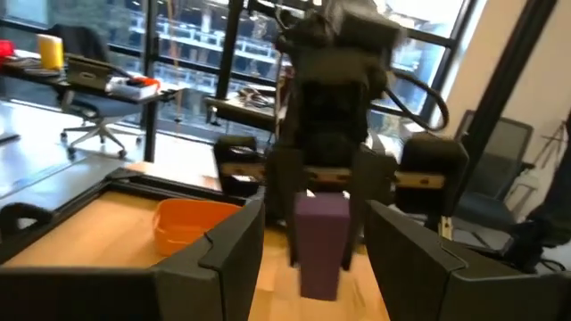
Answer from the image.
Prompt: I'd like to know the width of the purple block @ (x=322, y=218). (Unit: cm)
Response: About 2.5 cm

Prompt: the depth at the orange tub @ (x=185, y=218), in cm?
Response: About 55.6 cm

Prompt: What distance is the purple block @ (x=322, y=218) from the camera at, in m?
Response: About 0.143 m

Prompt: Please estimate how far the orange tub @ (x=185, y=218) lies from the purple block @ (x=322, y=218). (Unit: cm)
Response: About 47.3 cm

